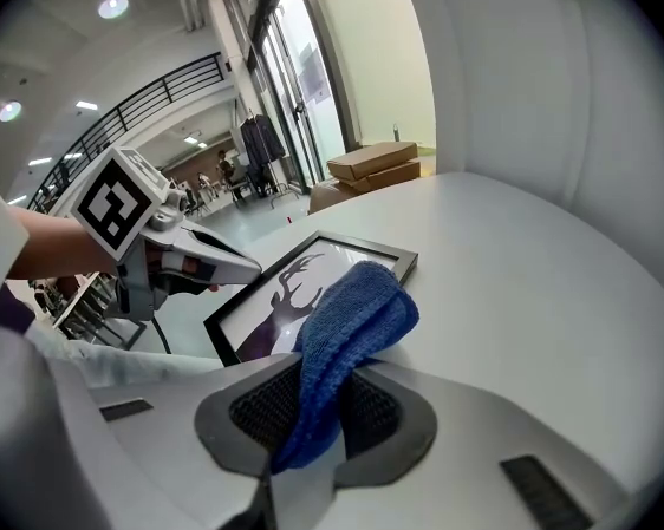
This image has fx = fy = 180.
Weighing the cloth at pixel (347, 315) against the spot at pixel (197, 217) for camera distance, the nearer is the cloth at pixel (347, 315).
The distance from the spot at pixel (191, 289) to the spot at pixel (213, 208) is 4.6 m.
The spot at pixel (213, 208) is at a depth of 3.7 m.
The actual distance between the spot at pixel (329, 112) and the cloth at pixel (347, 315) is close to 1.7 m.
The spot at pixel (191, 289) has a depth from the camera of 0.2 m.
From where the picture was taken, the spot at pixel (329, 112) is about 1.2 m away.
Seen from the camera, the spot at pixel (278, 168) lies at a depth of 3.0 m.
